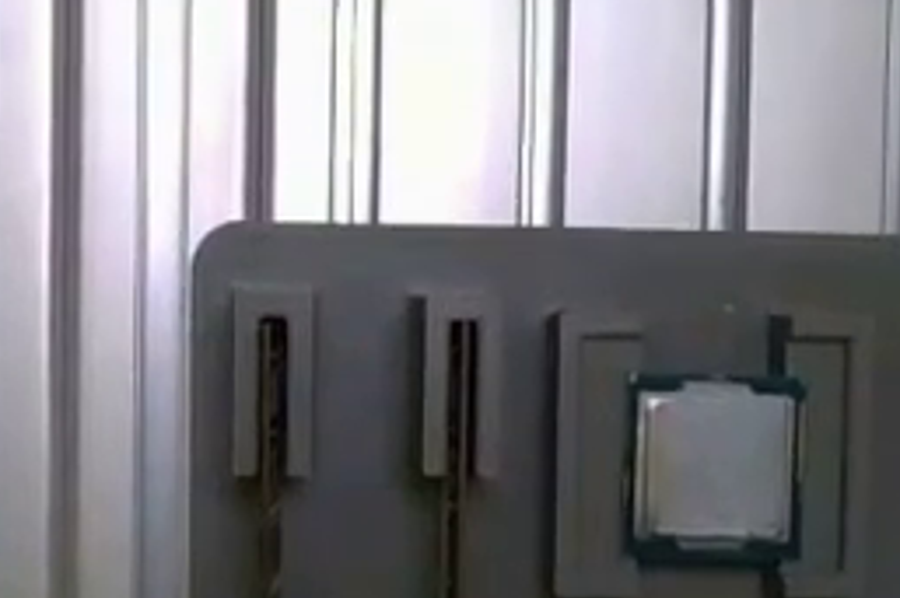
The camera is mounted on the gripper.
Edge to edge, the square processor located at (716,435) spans 3 centimetres.
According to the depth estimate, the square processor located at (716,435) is 27 centimetres from the camera.
